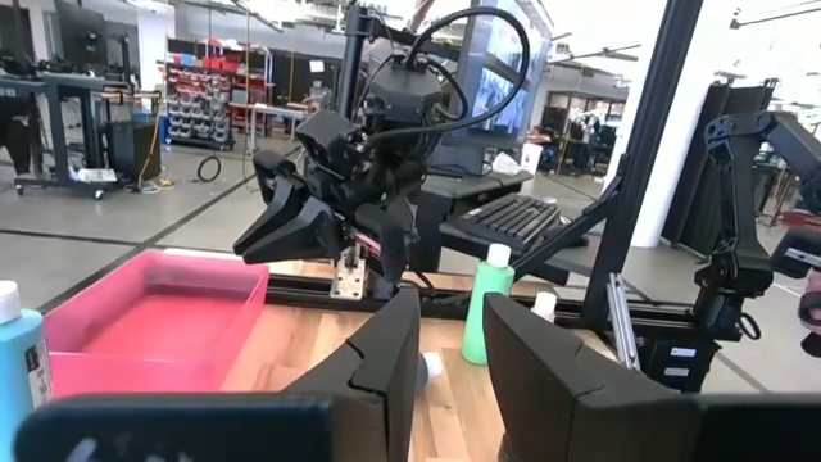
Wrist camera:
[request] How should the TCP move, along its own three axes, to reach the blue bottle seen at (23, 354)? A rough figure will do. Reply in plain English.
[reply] Go 29cm to the left, 13cm down and 15cm forward.
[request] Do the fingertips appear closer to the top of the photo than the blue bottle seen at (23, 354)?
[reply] Yes.
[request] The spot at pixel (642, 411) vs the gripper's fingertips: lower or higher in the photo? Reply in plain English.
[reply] The spot at pixel (642, 411) is lower in the photo.
